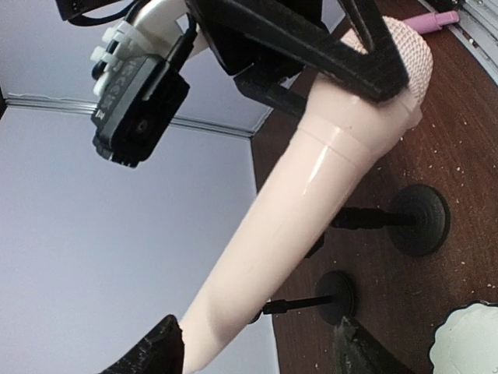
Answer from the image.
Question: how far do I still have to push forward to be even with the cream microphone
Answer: 1.1 inches.

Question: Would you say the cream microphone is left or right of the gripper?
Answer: Right.

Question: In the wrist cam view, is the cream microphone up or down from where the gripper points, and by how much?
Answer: Up 2.8 inches.

